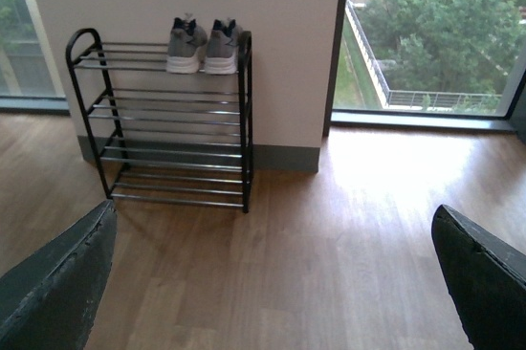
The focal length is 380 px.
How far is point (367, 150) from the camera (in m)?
1.47
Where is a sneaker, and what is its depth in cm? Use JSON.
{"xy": [187, 37], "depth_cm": 96.0}
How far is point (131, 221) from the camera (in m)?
1.15
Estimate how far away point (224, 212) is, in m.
1.19
